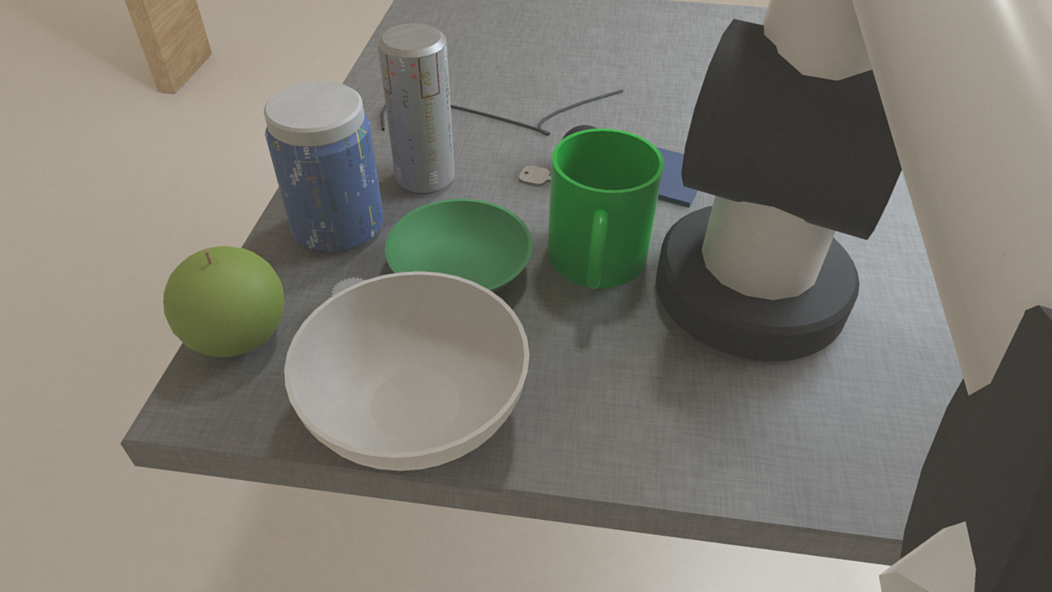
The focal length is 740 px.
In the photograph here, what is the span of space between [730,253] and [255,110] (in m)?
1.668

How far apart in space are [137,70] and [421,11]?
4.838ft

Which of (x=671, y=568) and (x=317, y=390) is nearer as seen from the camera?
(x=317, y=390)

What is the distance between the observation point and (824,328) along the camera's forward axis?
50.4cm

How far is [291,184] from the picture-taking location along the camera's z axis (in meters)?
0.548

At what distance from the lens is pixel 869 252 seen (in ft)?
1.992

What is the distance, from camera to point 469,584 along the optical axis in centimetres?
102.9

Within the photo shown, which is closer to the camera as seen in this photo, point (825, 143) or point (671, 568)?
point (825, 143)

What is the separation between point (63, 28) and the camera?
86.11 inches

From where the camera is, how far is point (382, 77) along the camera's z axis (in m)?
0.585

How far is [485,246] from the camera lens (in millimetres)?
597

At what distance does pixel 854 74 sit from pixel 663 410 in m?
0.233

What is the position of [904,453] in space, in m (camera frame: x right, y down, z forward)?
(0.240, 0.100, 0.470)

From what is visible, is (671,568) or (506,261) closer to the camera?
(506,261)

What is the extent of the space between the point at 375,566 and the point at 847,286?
0.783 metres

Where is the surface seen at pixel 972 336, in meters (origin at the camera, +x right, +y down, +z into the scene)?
(0.147, 0.013, 0.245)

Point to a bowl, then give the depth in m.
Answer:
(407,370), 0.506 m

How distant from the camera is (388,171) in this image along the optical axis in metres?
0.674
